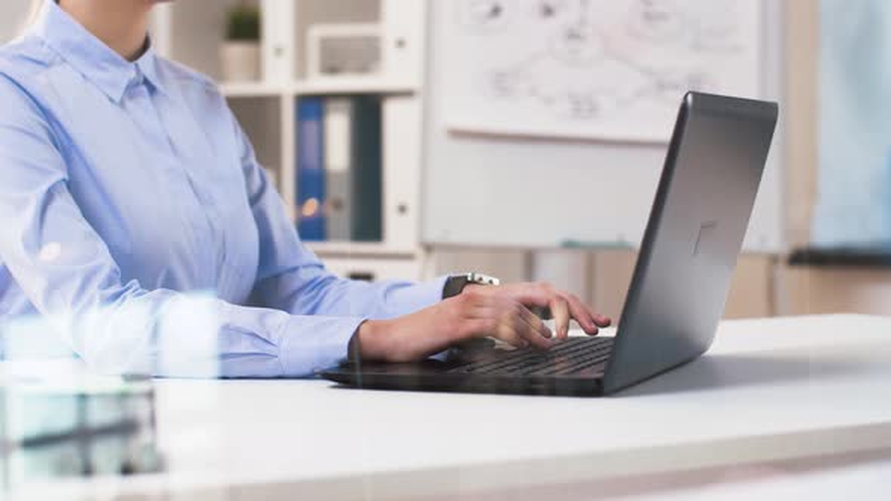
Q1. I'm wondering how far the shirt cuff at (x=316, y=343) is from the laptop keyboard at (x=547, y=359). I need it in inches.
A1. 8.4 in

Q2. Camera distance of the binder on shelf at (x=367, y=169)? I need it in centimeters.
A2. 380.3 cm

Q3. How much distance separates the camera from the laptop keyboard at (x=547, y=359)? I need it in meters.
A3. 1.781 m

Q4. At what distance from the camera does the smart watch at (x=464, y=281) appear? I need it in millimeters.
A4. 2129 mm

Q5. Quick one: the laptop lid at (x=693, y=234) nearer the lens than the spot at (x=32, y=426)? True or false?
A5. false

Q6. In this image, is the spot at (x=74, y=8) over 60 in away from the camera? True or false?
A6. true

